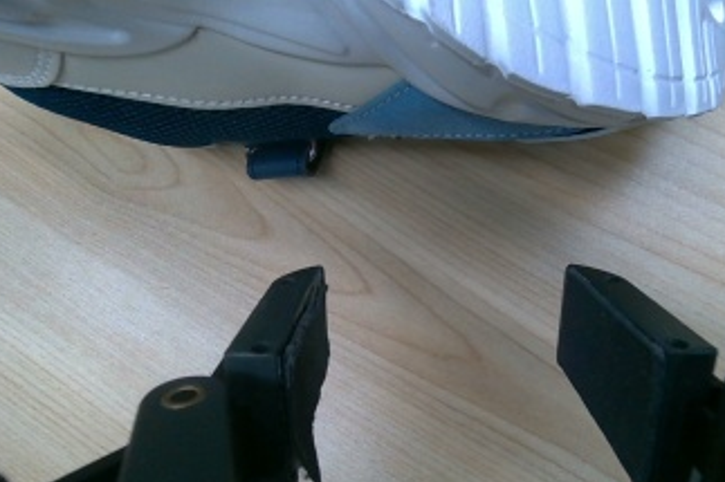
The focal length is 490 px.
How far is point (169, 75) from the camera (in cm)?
10.6
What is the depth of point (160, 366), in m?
0.157
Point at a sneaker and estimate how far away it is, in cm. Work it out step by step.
Pixel: (265, 72)
Edges: (7, 87), (723, 87)
Size in the image = 723 - 7 = 716 px
Actual size: about 17.1 cm
Depth = focal length * actual size / size in the image = 490 * 17.1 / 716 = 11.7 cm
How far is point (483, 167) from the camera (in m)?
0.158
